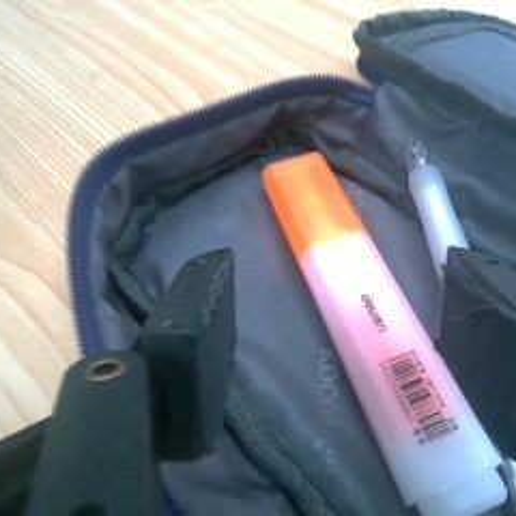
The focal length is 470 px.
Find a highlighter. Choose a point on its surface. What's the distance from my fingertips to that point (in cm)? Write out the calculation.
Where the fingertips would meet: at (337, 284), depth: about 11.2 cm
Highlighter: at (441, 456), depth: about 11.1 cm
Forward = object depth - fingertip depth = 11.1 - 11.2 = -0.1 cm
Right of the fingertips: about 2.5 cm
Down from the fingertips: about 4.1 cm
Distance = sqrt(forward^2 + right^2 + down^2) = sqrt((-0.1)^2 + 2.5^2 + 4.1^2) = 4.8 cm
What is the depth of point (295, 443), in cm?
12.3
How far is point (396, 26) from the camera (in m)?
0.20
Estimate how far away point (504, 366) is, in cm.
7.5
